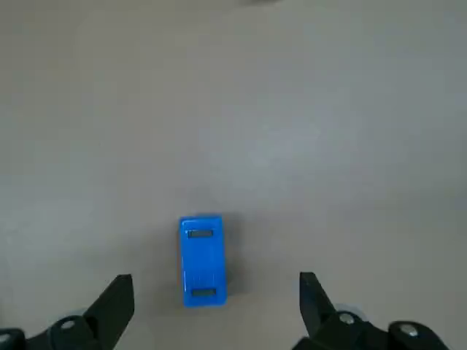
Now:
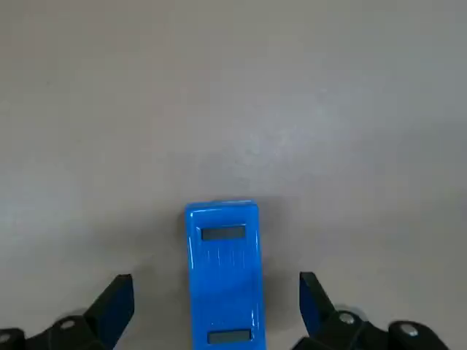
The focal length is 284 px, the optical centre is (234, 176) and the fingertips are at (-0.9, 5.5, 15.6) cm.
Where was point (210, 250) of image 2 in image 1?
[194, 245]
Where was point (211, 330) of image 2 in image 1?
[193, 289]
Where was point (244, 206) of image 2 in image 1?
[214, 218]
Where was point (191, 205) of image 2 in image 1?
[182, 218]
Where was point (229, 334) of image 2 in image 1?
[203, 291]
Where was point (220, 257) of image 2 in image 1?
[201, 250]
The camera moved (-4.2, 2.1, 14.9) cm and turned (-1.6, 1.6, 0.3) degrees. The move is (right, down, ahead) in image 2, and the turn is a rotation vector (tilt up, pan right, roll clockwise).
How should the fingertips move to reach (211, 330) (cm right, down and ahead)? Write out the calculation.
Match in image 1: (193, 289)
Lens distortion: small
With the camera's turn undone = (193, 289) rotated by (1.6, -1.6, -0.3) degrees = (186, 281)
Disparity in y = 281 − 330 = -49 px
Pixels from centre = 281 − 176 = 105 px
Depth = (focal length × move down − pixels from centre × move ahead) / disparity = (284 × 2.1 − 105 × 14.9) / (-49) = (596.4 − 1564.5) / (-49) = -968.1 / (-49) = 19.8 cm
Right of the camera = (x − centre x) × depth / focal length = (211 − 234) × 19.8 / 284 = -1.6 cm
Down from the camera = (y − centre y) × depth / focal length = (330 − 176) × 19.8 / 284 = 10.7 cm
Offset = (right, down, depth) − fingertips = (-1.6, 10.7, 19.8) − (-0.9, 5.5, 15.6) = (-0.7, 5.2, 4.2) cm
Is that point where the fingertips would close? no
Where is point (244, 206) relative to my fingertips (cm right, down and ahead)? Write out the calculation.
Match in image 1: (214, 218)
Lens distortion: small
With the camera's turn undone = (214, 218) rotated by (1.6, -1.6, -0.3) degrees = (206, 210)
Disparity in x = 206 − 244 = -38 px
Pixels from centre = 206 − 234 = -28 px
Depth = (focal length × move right − pixels from centre × move ahead) / disparity = (284 × (-4.2) − (-28) × 14.9) / (-38) = (-1192.8 − (-417.2)) / (-38) = -775.6 / (-38) = 20.4 cm
Right of the camera = (x − centre x) × depth / focal length = (244 − 234) × 20.4 / 284 = 0.7 cm
Down from the camera = (y − centre y) × depth / focal length = (206 − 176) × 20.4 / 284 = 2.2 cm
Offset = (right, down, depth) − fingertips = (0.7, 2.2, 20.4) − (-0.9, 5.5, 15.6) = (1.6, -3.3, 4.8) cm
Is that point where the fingertips would close? no
